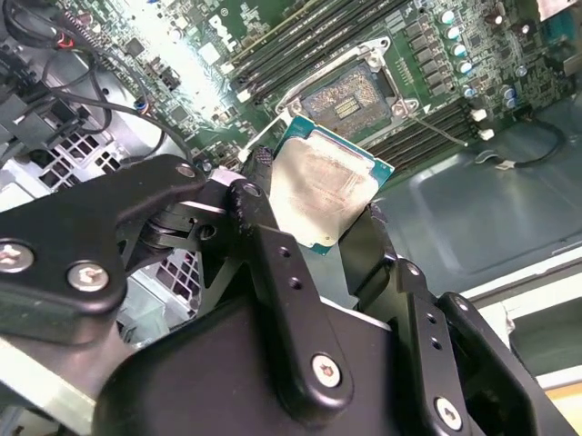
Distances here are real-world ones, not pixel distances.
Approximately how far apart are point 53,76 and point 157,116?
0.274ft

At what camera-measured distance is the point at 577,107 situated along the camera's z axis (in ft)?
0.814

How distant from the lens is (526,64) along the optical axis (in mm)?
277

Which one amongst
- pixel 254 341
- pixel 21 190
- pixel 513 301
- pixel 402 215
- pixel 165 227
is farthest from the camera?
pixel 402 215

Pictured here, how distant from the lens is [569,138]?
259 millimetres

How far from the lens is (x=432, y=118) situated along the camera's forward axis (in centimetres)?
30.2

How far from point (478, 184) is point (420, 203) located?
1.84 inches

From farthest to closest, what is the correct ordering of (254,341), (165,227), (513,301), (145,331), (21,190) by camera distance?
(145,331) > (21,190) > (513,301) > (165,227) > (254,341)

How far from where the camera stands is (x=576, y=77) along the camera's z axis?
27.2 centimetres

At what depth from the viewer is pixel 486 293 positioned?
0.699ft

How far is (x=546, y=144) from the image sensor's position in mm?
270

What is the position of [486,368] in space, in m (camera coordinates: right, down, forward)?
(0.052, 0.040, 0.094)

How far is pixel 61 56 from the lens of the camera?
29.0 centimetres

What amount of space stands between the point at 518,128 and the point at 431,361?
0.294m

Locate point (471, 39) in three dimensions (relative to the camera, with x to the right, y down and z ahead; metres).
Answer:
(0.136, -0.132, 0.267)

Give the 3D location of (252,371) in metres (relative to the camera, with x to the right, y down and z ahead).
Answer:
(-0.006, 0.027, 0.063)

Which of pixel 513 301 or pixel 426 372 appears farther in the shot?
pixel 513 301

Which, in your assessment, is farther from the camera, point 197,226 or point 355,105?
point 355,105

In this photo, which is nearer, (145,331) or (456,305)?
(456,305)

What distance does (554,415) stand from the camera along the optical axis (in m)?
0.083

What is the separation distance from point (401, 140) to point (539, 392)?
0.253 m

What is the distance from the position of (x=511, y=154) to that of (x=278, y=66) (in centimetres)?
19.7
